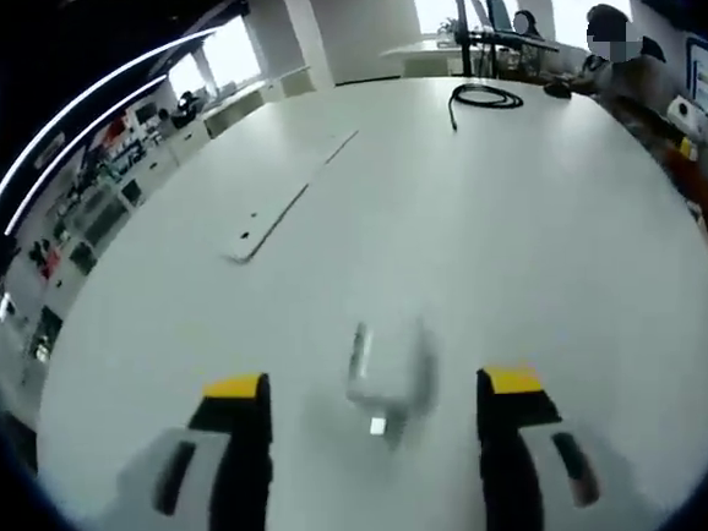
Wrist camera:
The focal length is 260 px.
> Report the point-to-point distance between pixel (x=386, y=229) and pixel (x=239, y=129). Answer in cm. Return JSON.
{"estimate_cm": 74.1}
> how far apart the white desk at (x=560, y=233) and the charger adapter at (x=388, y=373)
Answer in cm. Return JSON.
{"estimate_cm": 18.7}
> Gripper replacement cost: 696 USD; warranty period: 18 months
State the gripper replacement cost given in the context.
The gripper replacement cost is 696 USD.
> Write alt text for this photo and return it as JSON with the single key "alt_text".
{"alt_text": "Wide-angle view from a gripper above a large table in an office, with a small blurry object between its two jaws and a cable further back."}
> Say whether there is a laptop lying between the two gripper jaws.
No, there is no laptop between the gripper jaws.
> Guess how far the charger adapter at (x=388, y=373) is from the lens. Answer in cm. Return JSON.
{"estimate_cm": 11.9}
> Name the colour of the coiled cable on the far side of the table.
The coiled cable is black.
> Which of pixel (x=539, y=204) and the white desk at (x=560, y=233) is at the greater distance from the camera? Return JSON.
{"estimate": "pixel (x=539, y=204)"}
